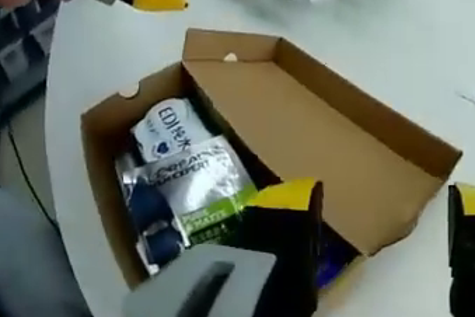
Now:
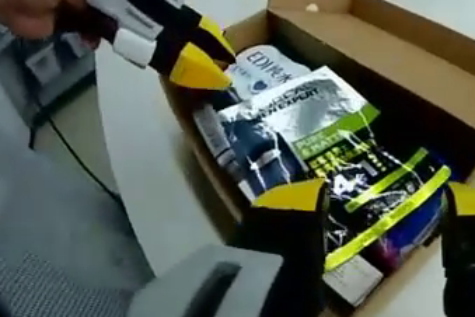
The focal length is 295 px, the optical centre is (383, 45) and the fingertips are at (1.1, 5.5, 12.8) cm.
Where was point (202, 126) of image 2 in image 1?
[120, 175]
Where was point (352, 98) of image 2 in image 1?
[238, 176]
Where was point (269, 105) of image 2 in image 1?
[165, 173]
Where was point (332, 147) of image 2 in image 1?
[213, 226]
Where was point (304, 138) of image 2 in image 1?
[190, 212]
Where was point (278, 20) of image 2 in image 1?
[189, 75]
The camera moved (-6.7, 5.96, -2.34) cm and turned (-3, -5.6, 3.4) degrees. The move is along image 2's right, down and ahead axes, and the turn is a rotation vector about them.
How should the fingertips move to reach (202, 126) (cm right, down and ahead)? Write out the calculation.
Match in image 1: (120, 175)
Lens distortion: too large to triangulate
Depth by eye: about 25.4 cm
Right of the camera: about -18.7 cm
Down from the camera: about 8.3 cm
From the fingertips = (right, down, depth) - fingertips = (-18.7, 8.3, 25.4) - (1.1, 5.5, 12.8) = (-19.8, 2.8, 12.6) cm
Between the fingers? no
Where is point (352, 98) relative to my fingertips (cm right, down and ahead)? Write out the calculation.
Match in image 1: (238, 176)
Lens distortion: too large to triangulate
Depth by eye: about 24.6 cm
Right of the camera = (x - centre x) * depth / focal length = (352 - 383) * 24.6 / 295 = -2.6 cm
Down from the camera = (y - centre y) * depth / focal length = (98 - 45) * 24.6 / 295 = 4.4 cm
From the fingertips = (right, down, depth) - fingertips = (-2.6, 4.4, 24.6) - (1.1, 5.5, 12.8) = (-3.7, -1.1, 11.8) cm
Between the fingers? no
